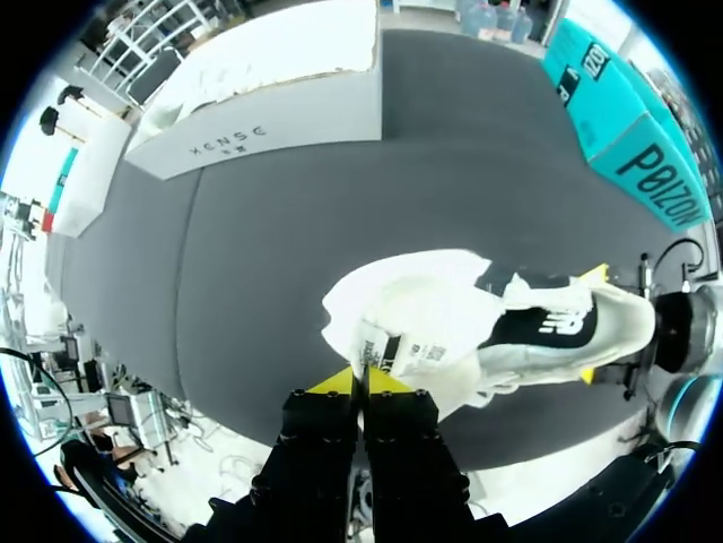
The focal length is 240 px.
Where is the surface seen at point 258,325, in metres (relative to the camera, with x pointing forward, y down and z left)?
(0.232, 0.049, 0.112)

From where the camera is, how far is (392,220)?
22.5 centimetres

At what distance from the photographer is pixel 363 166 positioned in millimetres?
234

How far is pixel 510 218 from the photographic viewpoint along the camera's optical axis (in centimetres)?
21.1

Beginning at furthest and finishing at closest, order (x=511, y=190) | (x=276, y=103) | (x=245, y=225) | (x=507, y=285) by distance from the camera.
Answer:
(x=245, y=225), (x=511, y=190), (x=276, y=103), (x=507, y=285)

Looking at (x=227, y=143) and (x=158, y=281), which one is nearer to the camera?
(x=227, y=143)

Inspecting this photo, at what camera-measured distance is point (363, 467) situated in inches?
7.99

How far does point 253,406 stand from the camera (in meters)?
0.225

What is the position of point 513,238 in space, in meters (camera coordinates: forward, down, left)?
(0.209, -0.041, -0.154)

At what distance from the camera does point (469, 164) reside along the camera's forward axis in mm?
222

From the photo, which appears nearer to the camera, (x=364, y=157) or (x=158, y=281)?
(x=364, y=157)

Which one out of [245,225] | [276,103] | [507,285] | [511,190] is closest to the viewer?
[507,285]

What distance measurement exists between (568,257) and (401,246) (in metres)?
0.201

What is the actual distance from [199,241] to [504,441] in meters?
0.442

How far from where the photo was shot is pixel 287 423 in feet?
0.248

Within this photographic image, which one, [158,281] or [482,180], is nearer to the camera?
[482,180]

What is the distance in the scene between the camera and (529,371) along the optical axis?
6.16 inches

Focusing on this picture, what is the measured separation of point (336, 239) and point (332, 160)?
3.67 inches

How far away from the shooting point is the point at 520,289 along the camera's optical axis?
140 mm

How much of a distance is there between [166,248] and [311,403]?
33.4 cm

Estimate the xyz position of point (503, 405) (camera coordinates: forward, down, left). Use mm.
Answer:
(194, 134, -147)

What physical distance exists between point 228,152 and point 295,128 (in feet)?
0.346

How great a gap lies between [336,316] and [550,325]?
0.622 feet
